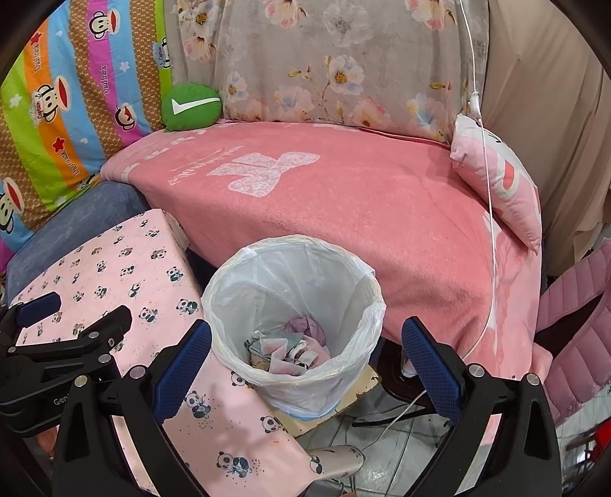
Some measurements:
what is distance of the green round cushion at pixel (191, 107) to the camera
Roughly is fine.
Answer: 95 cm.
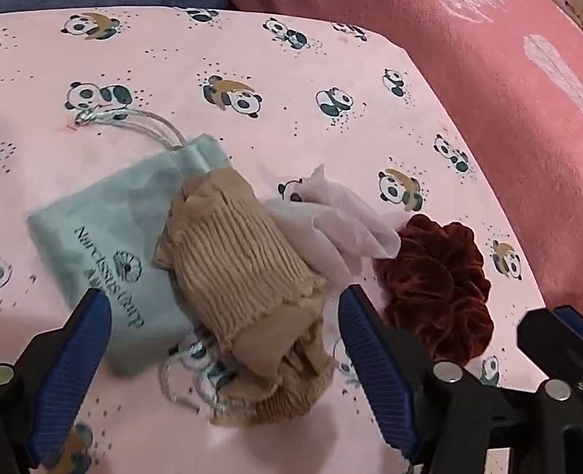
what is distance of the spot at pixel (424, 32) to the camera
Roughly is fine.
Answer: 35 cm.
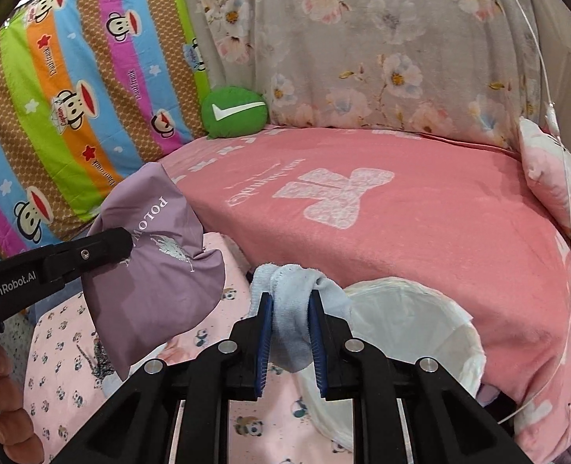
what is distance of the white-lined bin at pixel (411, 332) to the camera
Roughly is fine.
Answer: 35 cm.
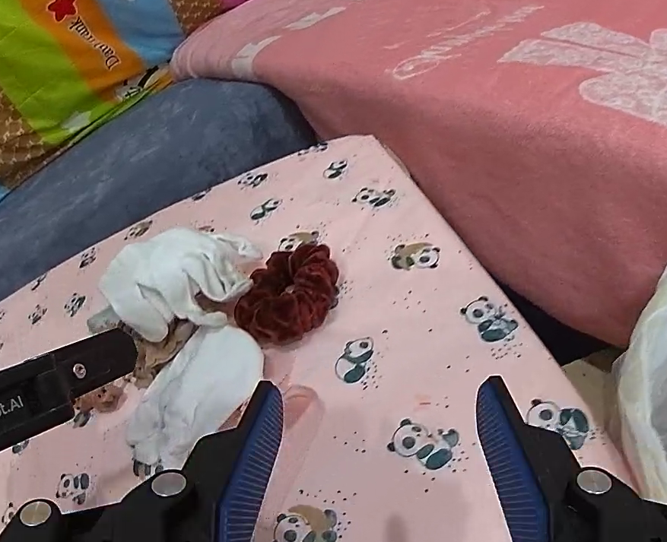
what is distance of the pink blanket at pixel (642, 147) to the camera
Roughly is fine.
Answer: 29 cm.
